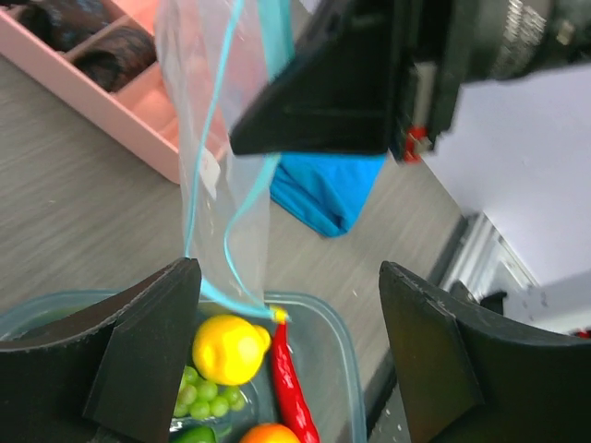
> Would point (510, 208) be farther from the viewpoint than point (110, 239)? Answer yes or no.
Yes.
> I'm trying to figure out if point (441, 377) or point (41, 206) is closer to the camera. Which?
point (441, 377)
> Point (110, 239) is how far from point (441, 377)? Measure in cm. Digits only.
39
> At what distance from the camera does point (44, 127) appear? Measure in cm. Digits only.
40
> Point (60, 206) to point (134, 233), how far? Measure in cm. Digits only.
8
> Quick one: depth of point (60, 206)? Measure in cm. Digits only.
38
